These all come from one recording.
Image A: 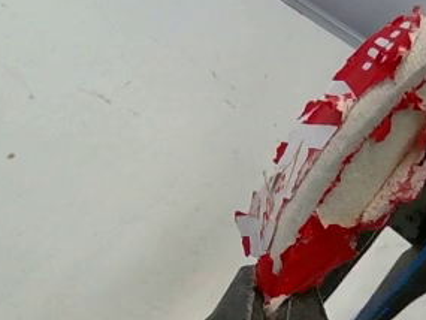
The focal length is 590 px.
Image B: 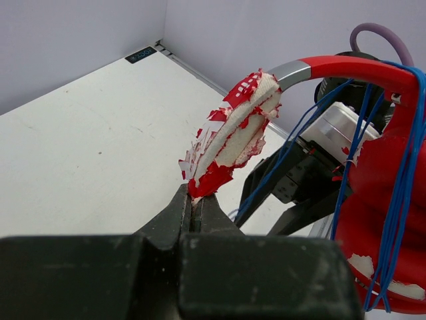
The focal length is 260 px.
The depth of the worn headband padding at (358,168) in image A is 0.110m.
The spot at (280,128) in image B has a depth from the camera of 0.804m.
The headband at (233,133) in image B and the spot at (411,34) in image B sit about 0.618m from each other.
